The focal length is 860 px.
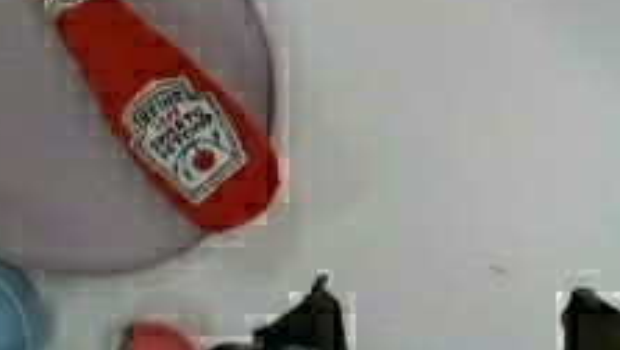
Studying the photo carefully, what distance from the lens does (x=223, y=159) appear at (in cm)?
49.2

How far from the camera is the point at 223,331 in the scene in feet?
1.853

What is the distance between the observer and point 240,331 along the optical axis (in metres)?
0.565

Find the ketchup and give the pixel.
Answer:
(154, 98)

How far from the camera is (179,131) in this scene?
491 mm
